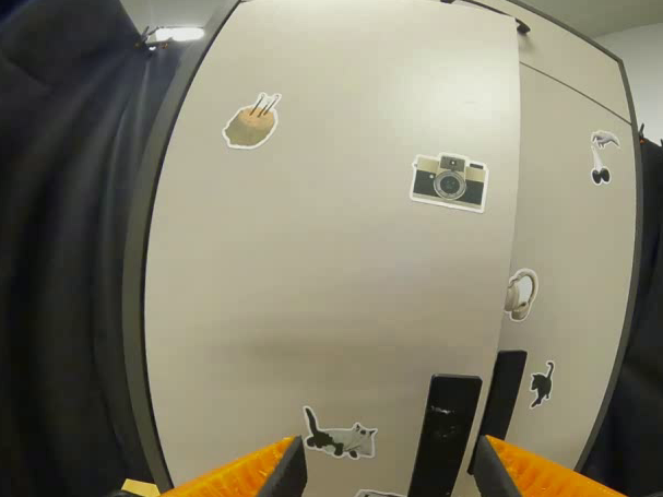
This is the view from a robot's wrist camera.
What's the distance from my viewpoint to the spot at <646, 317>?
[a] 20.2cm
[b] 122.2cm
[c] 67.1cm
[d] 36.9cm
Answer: c
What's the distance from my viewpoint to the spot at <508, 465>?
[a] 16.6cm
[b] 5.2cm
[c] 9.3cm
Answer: c
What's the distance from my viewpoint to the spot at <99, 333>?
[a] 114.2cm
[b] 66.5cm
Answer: b
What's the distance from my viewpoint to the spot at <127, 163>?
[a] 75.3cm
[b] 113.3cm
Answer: a
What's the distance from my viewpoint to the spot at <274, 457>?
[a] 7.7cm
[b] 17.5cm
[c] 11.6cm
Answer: c
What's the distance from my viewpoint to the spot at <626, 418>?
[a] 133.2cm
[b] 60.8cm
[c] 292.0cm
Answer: b
